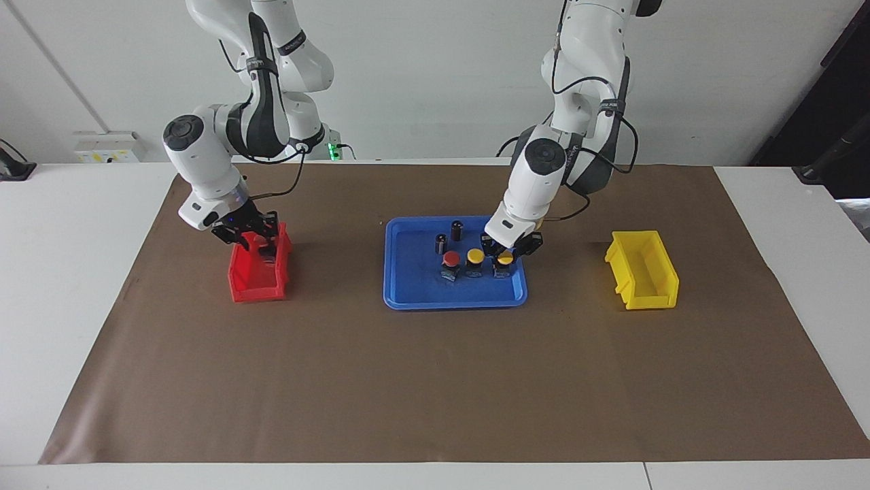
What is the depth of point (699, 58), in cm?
169.1
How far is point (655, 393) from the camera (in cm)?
86.0
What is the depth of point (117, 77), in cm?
165.4
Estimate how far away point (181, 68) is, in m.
1.628
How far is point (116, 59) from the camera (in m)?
1.593
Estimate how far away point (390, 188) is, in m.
1.185
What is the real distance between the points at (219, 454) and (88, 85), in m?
1.677
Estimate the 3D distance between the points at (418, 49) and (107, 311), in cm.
131.5
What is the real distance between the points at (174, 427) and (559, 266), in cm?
90.2
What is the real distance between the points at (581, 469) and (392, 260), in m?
0.583
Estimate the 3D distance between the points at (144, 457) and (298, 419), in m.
0.279
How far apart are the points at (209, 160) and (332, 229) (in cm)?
41.4
